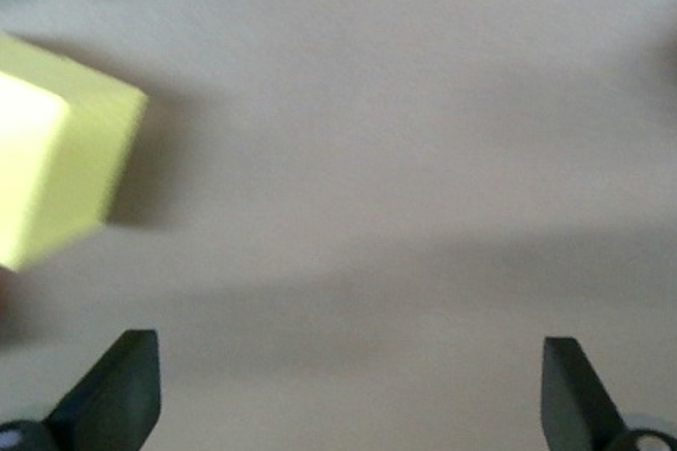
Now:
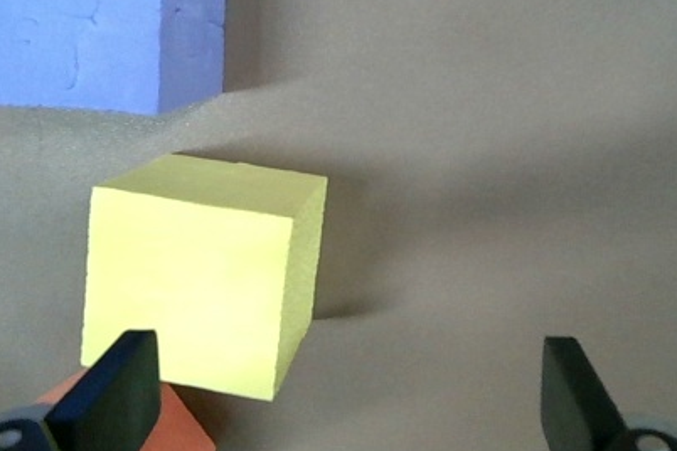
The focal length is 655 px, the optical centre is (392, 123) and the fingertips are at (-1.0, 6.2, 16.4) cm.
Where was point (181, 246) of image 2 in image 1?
out of view
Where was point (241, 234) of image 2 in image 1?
[14, 103]
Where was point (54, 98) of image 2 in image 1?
out of view
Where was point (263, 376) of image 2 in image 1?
[6, 240]
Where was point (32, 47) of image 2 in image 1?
out of view
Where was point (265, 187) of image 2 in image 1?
[67, 76]
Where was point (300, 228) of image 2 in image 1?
[84, 118]
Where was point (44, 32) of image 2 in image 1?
out of view
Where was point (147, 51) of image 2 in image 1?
out of view
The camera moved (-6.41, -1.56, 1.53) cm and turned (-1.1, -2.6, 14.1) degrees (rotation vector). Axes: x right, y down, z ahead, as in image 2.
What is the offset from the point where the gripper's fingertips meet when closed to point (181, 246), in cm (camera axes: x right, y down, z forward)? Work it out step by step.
In image 1: out of view, so can't triangulate
Estimated depth ≈ 20.0 cm
Right of the camera = (x − centre x) × depth ÷ focal length = (181 − 392) × 20.0 ÷ 655 = -6.4 cm
Down from the camera = (y − centre y) × depth ÷ focal length = (246 − 123) × 20.0 ÷ 655 = 3.8 cm
Offset = (right, down, depth) − fingertips = (-6.4, 3.8, 20.0) − (-1.0, 6.2, 16.4) = (-5.4, -2.4, 3.6) cm
Is that point where the fingertips would close? no
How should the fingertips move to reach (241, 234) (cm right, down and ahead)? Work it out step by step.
In image 1: (14, 103)
Lens distortion: small
Corrected for the turn = (14, 103) rotated by (1.1, 2.6, -14.1) degrees = (57, 178)
Parallax in x = 57 − 241 = -184 px
Pixels from centre = 57 − 392 = -335 px
Depth = (focal length × move right − pixels from centre × move ahead) ÷ parallax = (655 × (-6.41) − (-335) × 1.53) ÷ (-184) = (-4198.55 − (-512.55)) ÷ (-184) = -3686 ÷ (-184) = 20.0 cm
Right of the camera = (x − centre x) × depth ÷ focal length = (241 − 392) × 20.0 ÷ 655 = -4.6 cm
Down from the camera = (y − centre y) × depth ÷ focal length = (234 − 123) × 20.0 ÷ 655 = 3.4 cm
Offset = (right, down, depth) − fingertips = (-4.6, 3.4, 20.0) − (-1.0, 6.2, 16.4) = (-3.6, -2.8, 3.6) cm
Is that point where the fingertips would close? no
